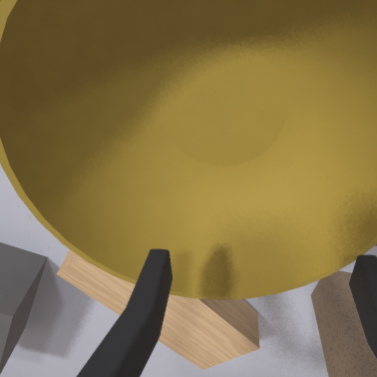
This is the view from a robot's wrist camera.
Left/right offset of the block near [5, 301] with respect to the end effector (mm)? left 138
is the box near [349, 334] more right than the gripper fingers Yep.
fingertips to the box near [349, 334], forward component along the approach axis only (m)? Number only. 0.025
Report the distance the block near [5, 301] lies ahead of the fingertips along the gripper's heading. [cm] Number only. 3.1
